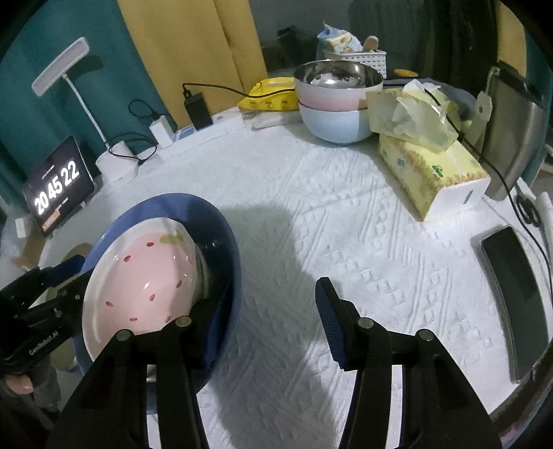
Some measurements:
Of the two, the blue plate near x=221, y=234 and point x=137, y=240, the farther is point x=137, y=240.
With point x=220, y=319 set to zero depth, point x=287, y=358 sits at 5 cm.
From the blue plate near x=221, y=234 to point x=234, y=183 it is 16 cm.
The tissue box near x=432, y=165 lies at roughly 15 cm from the camera.
